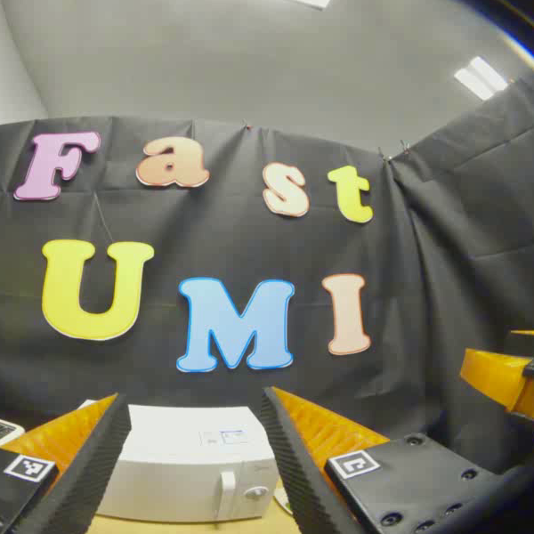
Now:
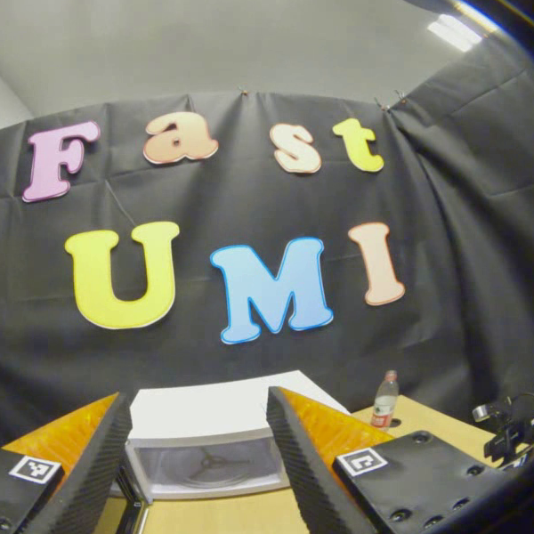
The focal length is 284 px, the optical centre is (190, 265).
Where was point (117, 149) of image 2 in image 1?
[112, 164]
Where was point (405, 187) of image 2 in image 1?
[390, 241]
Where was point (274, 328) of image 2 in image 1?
[231, 363]
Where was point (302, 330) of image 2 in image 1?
[258, 369]
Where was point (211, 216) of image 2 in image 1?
[188, 245]
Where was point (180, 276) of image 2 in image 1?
[146, 298]
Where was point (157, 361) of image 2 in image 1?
[109, 376]
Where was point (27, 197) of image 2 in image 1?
[18, 194]
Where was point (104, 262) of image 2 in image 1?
[76, 272]
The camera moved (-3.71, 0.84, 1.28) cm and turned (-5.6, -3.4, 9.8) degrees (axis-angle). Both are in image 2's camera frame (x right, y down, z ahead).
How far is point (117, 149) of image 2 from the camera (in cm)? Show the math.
In image 1: (112, 164)
Lens distortion: too large to triangulate
Depth by eye ≈ 92.1 cm
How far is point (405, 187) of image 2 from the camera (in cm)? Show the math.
In image 1: (390, 241)
Lens distortion: too large to triangulate
Depth by eye ≈ 86.2 cm
